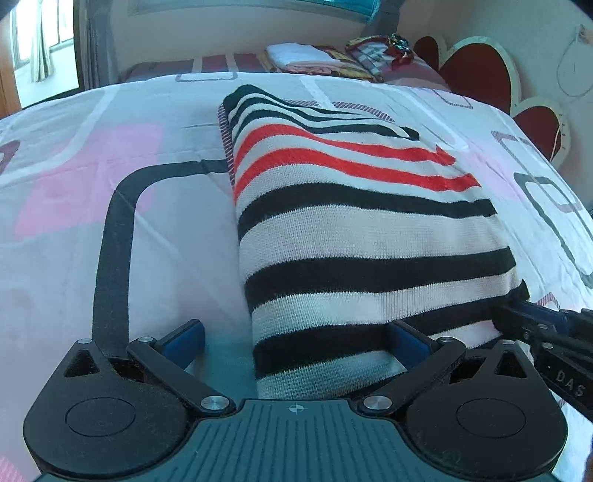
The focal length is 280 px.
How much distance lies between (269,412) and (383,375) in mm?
80

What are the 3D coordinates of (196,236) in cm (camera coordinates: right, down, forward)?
(-6.9, -1.4, 18.1)

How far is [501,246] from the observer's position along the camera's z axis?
0.179m

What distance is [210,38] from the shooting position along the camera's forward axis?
50.47 inches

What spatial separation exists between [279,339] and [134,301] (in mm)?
92

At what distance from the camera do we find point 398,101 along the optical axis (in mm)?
446

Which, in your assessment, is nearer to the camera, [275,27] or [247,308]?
[247,308]

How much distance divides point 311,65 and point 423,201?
3.973 ft

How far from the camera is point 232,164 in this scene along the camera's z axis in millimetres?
238

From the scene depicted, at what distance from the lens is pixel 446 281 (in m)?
0.159

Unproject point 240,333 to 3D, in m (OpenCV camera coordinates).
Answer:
(-0.031, 0.042, 0.147)

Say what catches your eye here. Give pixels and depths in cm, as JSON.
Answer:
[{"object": "bed", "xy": [74, 241], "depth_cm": 15.6}, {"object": "striped sweater", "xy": [352, 223], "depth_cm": 15.5}]

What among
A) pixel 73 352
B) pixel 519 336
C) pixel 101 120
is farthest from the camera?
pixel 101 120

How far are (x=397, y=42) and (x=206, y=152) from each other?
172.5 centimetres

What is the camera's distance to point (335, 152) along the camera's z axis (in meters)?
0.196

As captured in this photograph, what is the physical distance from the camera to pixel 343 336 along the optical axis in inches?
4.93

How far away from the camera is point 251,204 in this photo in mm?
163

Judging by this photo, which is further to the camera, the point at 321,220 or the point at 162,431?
the point at 321,220
